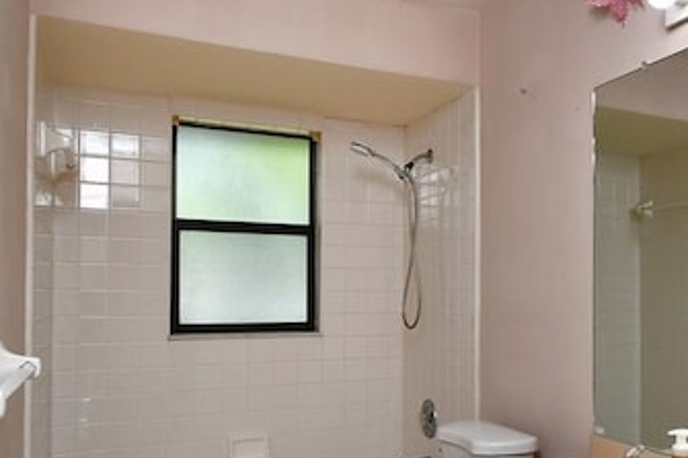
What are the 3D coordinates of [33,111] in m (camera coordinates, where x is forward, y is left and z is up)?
(1.94, 1.00, 0.37)

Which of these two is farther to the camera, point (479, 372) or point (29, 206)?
point (479, 372)

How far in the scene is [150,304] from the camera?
264 centimetres

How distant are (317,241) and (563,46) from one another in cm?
148

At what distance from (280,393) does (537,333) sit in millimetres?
1324

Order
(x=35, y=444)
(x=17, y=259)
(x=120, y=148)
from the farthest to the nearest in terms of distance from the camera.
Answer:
(x=120, y=148) → (x=35, y=444) → (x=17, y=259)

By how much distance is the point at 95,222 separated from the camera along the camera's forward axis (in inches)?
101

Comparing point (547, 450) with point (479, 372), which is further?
point (479, 372)

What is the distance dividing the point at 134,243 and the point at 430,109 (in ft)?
4.97

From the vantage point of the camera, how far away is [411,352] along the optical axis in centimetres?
295

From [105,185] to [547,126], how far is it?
186 cm

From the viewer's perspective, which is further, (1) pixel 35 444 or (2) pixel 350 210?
(2) pixel 350 210

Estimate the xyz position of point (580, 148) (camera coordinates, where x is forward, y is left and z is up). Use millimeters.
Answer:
(1904, -780, 259)

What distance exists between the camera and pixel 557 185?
6.53 feet

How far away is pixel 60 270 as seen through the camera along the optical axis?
2.51 metres

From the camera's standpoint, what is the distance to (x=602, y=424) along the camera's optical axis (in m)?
1.74

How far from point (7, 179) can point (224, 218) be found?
140 cm

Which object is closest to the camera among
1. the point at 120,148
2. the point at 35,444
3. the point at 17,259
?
the point at 17,259

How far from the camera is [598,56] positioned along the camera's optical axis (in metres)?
1.86

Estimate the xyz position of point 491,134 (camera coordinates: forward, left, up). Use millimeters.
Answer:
(2375, -608, 380)

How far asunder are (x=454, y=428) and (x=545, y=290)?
0.60m

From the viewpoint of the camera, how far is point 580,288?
1864 mm

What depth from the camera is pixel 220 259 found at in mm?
2869
